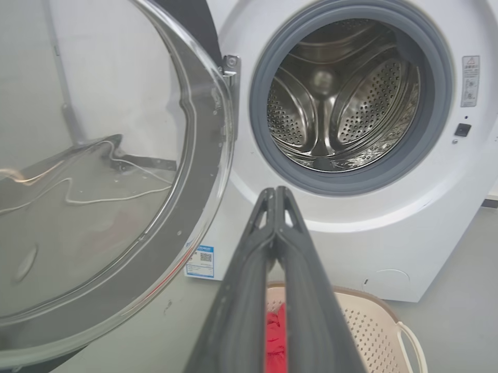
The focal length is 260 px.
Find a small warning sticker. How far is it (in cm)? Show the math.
Location: (469, 60)
Edges: (469, 106), (471, 55)
Span in pixels = √((471 − 469)² + (106 − 55)²) = 51 px
True span ≈ 8.1 cm
Depth = focal length × true span ÷ span in pixels = 260 × 8.1 ÷ 51 = 41.3 cm
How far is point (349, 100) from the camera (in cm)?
79.9
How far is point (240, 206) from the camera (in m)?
0.525
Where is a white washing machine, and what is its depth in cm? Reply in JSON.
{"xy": [365, 100], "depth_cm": 79.6}
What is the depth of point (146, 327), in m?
0.560
